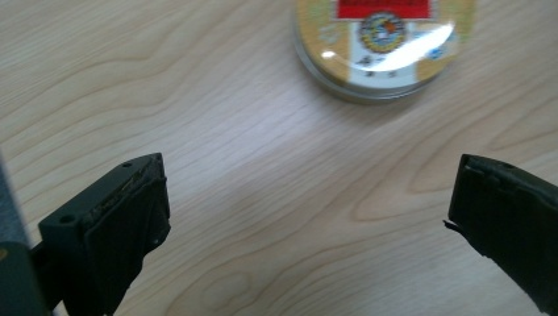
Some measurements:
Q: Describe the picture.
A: A round, decorated tin sits on a pale wood-grain surface, with two black gripper fingers in the foreground.
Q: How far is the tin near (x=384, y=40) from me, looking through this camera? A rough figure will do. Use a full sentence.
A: Judging by eye, the tin near (x=384, y=40) is 4 inches from the camera.
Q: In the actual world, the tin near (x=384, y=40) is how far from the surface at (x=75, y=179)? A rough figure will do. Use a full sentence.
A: The distance from the tin near (x=384, y=40) to the surface at (x=75, y=179) is 6 inches.
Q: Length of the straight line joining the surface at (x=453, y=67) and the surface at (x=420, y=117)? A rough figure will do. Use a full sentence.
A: The estimated distance from the surface at (x=420, y=117) to the surface at (x=453, y=67) is 1 inch.
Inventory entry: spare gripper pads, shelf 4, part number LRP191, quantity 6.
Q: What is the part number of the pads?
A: The part number is LRP191.
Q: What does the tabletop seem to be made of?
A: Wood or wood-look laminate
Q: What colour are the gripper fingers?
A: Black
